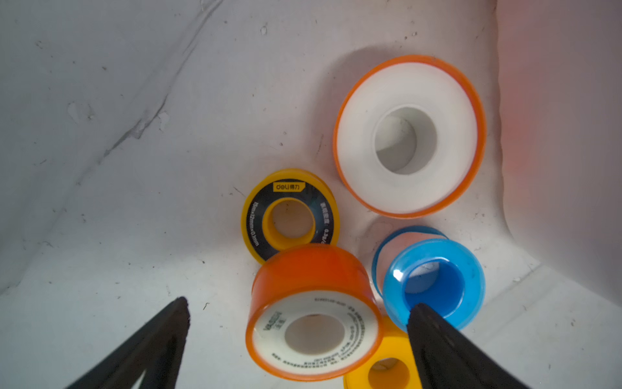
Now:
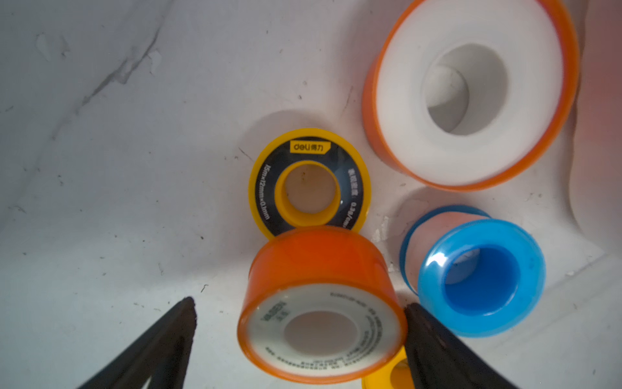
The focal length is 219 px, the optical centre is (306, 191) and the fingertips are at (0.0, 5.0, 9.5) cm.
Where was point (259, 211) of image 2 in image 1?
[250, 239]
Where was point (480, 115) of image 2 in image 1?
[422, 156]
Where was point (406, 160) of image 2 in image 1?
[363, 195]
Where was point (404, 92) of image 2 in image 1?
[358, 144]
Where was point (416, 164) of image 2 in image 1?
[371, 198]
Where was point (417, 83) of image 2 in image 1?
[367, 136]
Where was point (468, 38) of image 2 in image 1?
[404, 103]
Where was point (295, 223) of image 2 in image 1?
[280, 248]
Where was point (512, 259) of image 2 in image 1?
[457, 270]
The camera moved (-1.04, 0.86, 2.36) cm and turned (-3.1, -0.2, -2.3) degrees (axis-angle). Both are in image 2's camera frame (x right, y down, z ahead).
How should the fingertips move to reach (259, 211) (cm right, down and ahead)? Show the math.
Match in image 1: (250, 239)
Lens distortion: small, but non-square pixels can throw off triangulation
Depth by eye ≈ 9.9 cm
Right of the camera = (x - centre x) × depth / focal length = (259 - 306) × 9.9 / 219 = -2.1 cm
Down from the camera = (y - centre y) × depth / focal length = (211 - 191) × 9.9 / 219 = 0.9 cm
From the fingertips = (right, down, depth) - fingertips = (-2.1, 0.9, 9.9) - (0.0, 5.0, 9.5) = (-2.1, -4.1, 0.4) cm
Would the fingertips close on that exact spot? no
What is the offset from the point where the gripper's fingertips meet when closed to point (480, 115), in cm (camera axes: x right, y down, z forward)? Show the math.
Match in image 1: (422, 156)
Lens distortion: small
With the camera's turn undone = (422, 156) rotated by (3.1, 0.2, 2.3) degrees = (426, 148)
Disparity in x = 426 - 480 = -54 px
Pixels from centre = 426 - 306 = 120 px
Depth = (focal length × move right - pixels from centre × move ahead) / disparity = (219 × (-1.04) - 120 × 2.36) / (-54) = (-227.76 - 283.2) / (-54) = -510.96 / (-54) = 9.5 cm
Right of the camera ≈ 7.6 cm
Down from the camera ≈ -3.1 cm
From the fingertips = (right, down, depth) - fingertips = (7.6, -3.1, 9.5) - (0.0, 5.0, 9.5) = (7.6, -8.1, 0.0) cm
Would the fingertips close on that exact spot? no
